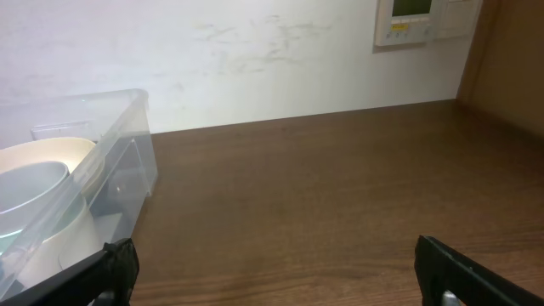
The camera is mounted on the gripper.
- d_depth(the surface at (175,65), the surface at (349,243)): 9.5 inches
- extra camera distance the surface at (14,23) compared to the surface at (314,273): 8.0 inches
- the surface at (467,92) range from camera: 25.2 inches
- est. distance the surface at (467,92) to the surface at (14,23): 36.5 inches
